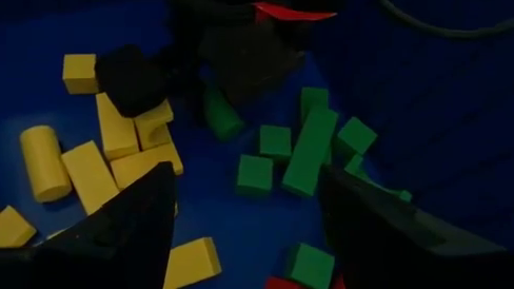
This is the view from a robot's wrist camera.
Query: Would lining up on the green block located at (x=310, y=265) mean heading right? Yes or no?
Result: Yes.
Query: From fingertips to the green cube located at (x=275, y=135), what's the distance? Give it in cm.
Result: Roughly 22.3 centimetres.
Query: How much up-down offset separates the green block located at (x=310, y=265) from the TCP's approach line in the tool frame? Give it in cm.
Result: Down by 15.4 centimetres.
Query: Report the depth value at the green block located at (x=310, y=265). Give it in cm.
Result: Roughly 27.6 centimetres.
